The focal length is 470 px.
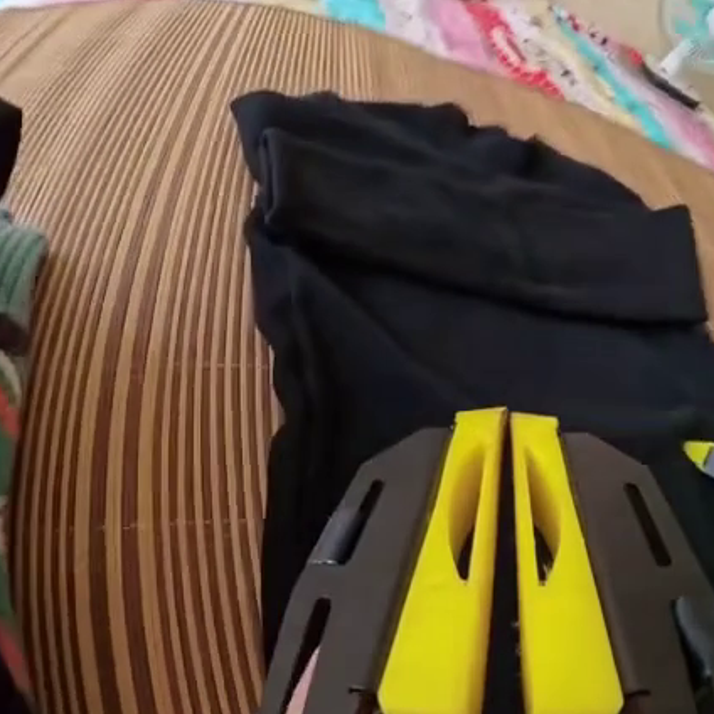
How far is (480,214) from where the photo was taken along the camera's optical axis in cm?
40.7

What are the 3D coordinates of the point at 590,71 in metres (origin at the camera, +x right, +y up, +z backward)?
(0.483, 0.694, -0.922)

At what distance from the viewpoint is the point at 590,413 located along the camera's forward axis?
0.316m

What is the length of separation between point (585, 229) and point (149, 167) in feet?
1.322

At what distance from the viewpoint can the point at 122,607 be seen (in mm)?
201

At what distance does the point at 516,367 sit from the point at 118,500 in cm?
26.9

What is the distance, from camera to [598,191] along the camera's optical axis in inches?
19.92

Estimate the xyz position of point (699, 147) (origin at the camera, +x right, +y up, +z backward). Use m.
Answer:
(0.761, 0.543, -0.878)

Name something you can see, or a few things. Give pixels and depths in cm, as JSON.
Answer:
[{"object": "black long sleeve", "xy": [490, 277], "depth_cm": 36.5}, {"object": "striped bamboo mat", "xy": [137, 310], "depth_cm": 29.8}]

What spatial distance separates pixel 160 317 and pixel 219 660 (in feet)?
0.652

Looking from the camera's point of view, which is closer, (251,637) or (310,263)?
(251,637)

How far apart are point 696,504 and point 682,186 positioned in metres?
0.676

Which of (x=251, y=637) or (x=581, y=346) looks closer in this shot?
(x=251, y=637)

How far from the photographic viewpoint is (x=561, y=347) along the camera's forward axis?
35.4cm

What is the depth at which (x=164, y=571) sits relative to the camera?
0.704 ft

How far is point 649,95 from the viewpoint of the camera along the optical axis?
990mm

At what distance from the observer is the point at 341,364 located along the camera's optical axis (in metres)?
0.292
